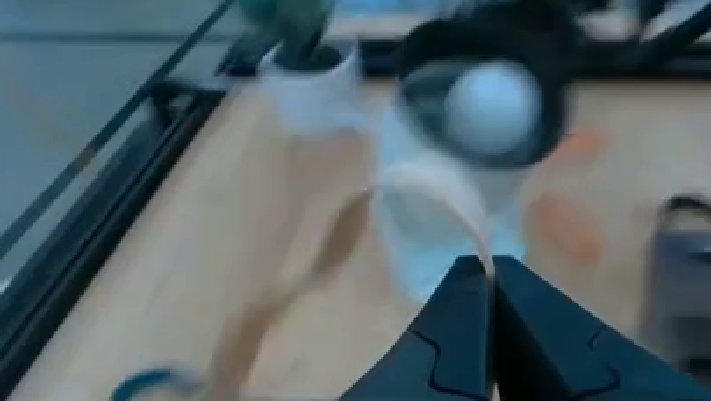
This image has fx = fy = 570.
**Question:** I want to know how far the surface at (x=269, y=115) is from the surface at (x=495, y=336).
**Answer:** 23.7 in

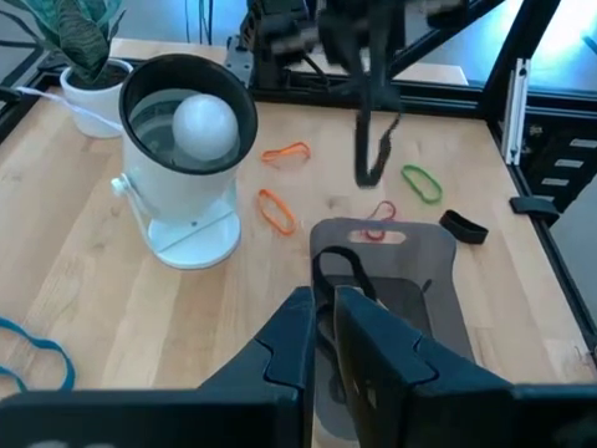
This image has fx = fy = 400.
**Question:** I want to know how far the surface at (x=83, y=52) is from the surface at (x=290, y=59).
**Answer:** 10.6 in

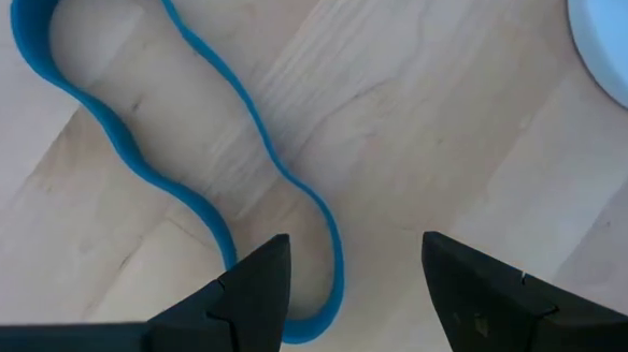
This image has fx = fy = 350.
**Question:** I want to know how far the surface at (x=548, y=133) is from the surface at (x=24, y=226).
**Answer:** 7.8 in

